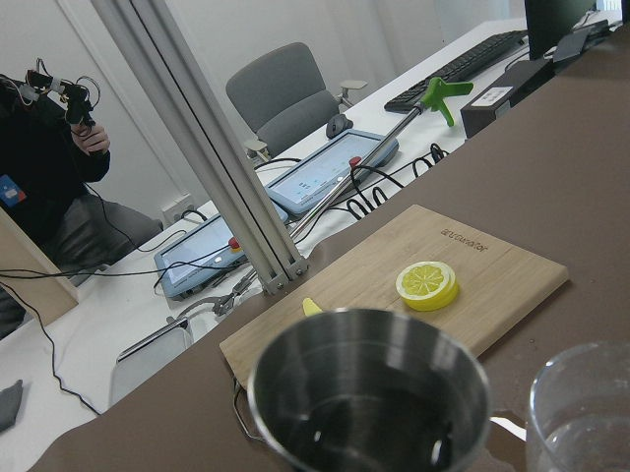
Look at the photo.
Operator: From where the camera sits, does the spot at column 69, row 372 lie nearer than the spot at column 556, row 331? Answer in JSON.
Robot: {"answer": false}
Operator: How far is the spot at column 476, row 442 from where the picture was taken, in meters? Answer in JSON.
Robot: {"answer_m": 0.207}
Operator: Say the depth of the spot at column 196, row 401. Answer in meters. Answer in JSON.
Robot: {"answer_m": 0.534}
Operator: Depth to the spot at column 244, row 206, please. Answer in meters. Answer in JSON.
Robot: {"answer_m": 0.570}
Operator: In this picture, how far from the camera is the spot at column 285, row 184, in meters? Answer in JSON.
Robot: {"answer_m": 1.103}
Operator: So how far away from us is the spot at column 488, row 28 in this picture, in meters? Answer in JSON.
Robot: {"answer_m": 1.547}
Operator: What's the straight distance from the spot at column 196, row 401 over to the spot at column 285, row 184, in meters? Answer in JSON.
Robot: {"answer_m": 0.658}
